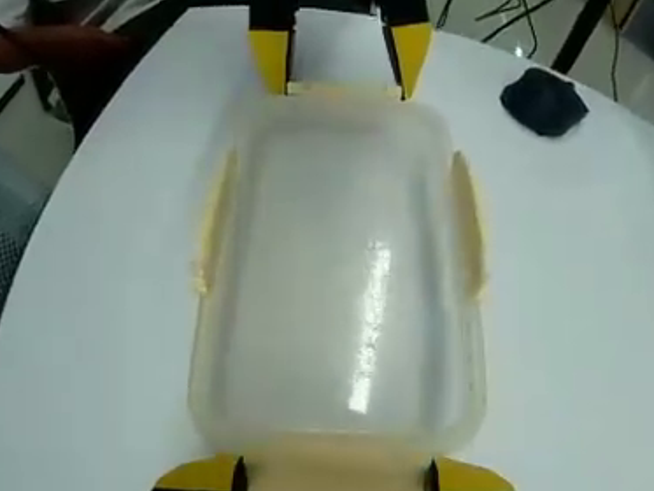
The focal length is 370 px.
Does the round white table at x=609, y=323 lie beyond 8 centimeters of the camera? yes
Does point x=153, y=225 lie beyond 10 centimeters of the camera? yes
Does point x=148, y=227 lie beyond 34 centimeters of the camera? no
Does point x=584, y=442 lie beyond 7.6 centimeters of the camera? yes
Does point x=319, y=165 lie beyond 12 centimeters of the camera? yes
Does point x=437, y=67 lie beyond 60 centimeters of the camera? no
